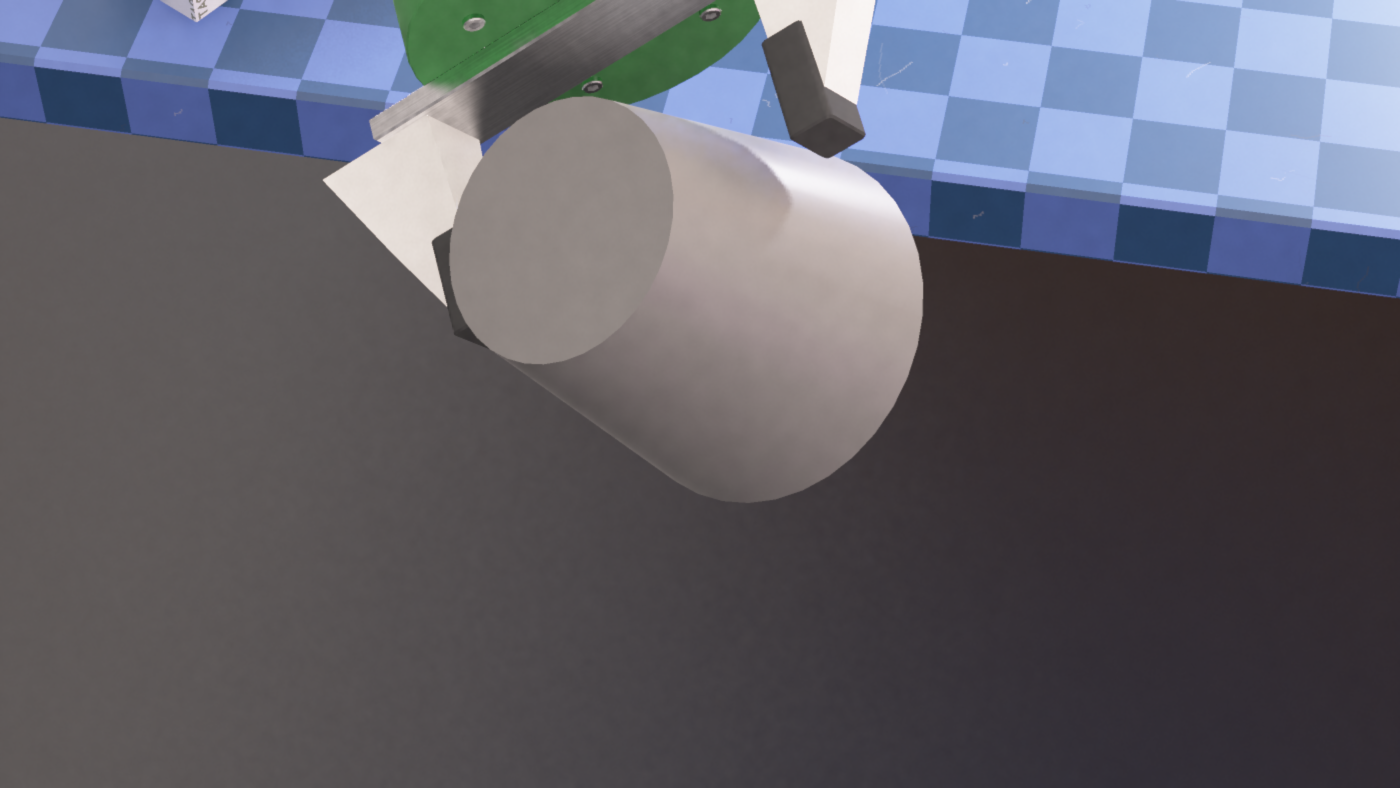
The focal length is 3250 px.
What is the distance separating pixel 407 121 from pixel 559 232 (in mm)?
83

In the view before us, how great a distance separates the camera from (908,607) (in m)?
2.038

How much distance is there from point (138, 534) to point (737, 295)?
1.479 m

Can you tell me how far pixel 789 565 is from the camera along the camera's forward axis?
2061mm

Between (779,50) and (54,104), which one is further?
(54,104)

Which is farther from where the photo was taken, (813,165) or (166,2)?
(166,2)

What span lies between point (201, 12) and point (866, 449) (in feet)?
3.566

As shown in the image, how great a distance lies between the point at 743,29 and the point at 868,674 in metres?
1.293

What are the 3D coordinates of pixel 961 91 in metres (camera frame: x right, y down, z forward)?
(0.085, -0.099, 1.061)

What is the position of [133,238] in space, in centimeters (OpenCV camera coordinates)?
(-39.4, -10.8, 226.4)

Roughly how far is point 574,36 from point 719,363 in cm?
9.4

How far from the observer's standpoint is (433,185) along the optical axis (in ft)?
2.371

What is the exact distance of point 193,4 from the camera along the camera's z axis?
3.547 feet

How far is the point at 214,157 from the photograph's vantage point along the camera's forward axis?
2317 mm

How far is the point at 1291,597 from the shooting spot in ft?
6.690

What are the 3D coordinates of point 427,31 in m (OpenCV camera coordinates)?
(-0.059, -0.079, 0.708)

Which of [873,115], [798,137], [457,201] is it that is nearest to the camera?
[798,137]

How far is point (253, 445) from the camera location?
2.135 metres

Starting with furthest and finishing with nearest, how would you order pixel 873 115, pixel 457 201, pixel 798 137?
pixel 873 115, pixel 457 201, pixel 798 137

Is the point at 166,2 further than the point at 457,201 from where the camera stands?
Yes

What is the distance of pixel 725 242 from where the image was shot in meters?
0.653

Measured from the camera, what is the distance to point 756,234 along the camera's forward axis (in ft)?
2.168

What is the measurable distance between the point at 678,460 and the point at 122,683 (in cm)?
136.9
